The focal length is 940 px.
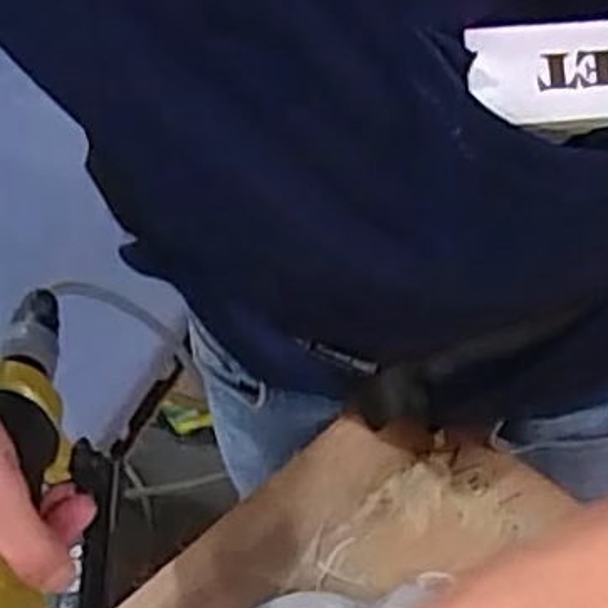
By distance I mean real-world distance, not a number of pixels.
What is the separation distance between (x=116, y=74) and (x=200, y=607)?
1.053 feet

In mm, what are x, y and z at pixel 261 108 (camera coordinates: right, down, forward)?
(-11, -56, 292)

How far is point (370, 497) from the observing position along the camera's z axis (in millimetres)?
557

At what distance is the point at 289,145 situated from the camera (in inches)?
11.96

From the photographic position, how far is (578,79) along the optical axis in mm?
222

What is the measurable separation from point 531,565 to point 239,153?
166 mm

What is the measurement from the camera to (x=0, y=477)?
1.148 ft

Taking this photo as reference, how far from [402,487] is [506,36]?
37.6cm

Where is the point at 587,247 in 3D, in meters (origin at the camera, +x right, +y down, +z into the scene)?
(0.081, -0.016, 0.268)

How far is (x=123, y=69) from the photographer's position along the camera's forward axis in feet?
1.041

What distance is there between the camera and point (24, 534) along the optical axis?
34.8cm

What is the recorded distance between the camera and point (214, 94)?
30.2 cm

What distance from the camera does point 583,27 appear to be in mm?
224

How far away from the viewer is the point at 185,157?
35.5 cm

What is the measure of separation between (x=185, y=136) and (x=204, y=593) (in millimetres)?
299

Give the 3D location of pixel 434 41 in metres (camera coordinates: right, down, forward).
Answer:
(0.030, -0.057, 0.220)
